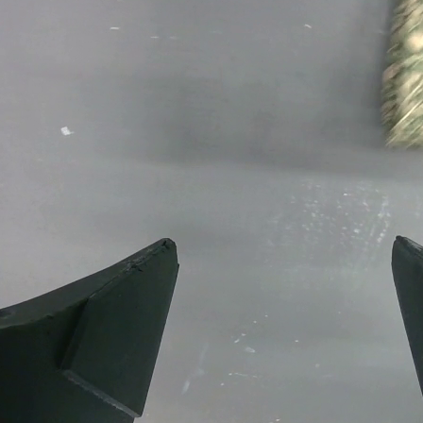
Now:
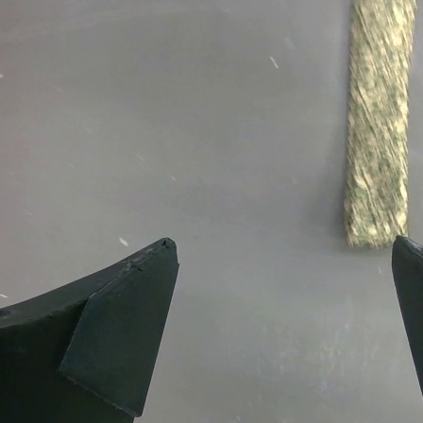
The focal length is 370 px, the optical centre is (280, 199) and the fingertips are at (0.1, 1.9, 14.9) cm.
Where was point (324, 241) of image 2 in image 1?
[354, 129]
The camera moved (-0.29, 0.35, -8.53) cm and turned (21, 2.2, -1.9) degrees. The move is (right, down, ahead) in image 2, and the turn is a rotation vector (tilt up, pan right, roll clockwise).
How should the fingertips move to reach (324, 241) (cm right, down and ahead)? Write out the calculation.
Match in image 1: (354, 129)
Lens distortion: small
With the camera's turn undone = (354, 129) rotated by (-21, -2.2, 1.9) degrees = (339, 268)
Disparity in y = 268 - 241 = 27 px
Pixels from centre = 268 - 199 = 69 px
Depth = (focal length × move down - pixels from centre × move ahead) / disparity = (370 × 0.35 - 69 × (-8.53)) / 27 = (129.5 - (-588.57)) / 27 = 718.07 / 27 = 26.6 cm
Right of the camera = (x - centre x) × depth / focal length = (324 - 280) × 26.6 / 370 = 3.2 cm
Down from the camera = (y - centre y) × depth / focal length = (241 - 199) × 26.6 / 370 = 3.0 cm
Offset = (right, down, depth) - fingertips = (3.2, 3.0, 26.6) - (0.1, 1.9, 14.9) = (3.1, 1.1, 11.7) cm
Would the fingertips close on that exact spot? no
